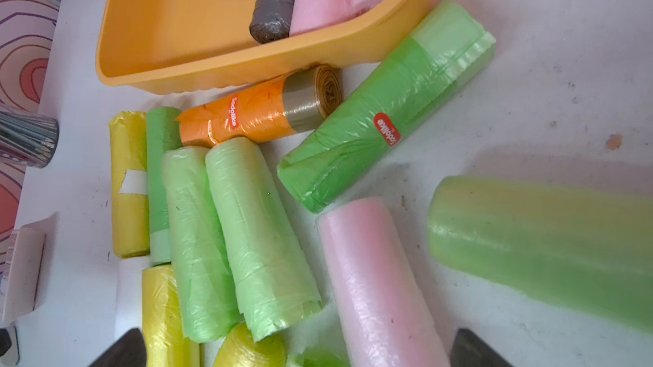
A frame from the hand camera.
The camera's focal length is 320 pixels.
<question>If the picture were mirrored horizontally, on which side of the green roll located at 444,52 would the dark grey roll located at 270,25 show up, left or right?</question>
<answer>right</answer>
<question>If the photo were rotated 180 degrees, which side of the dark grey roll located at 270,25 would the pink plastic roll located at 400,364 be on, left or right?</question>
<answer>left</answer>
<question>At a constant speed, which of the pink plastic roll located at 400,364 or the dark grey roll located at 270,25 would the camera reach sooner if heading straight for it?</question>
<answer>the pink plastic roll</answer>
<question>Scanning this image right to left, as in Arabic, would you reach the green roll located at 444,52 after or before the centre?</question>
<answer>before</answer>
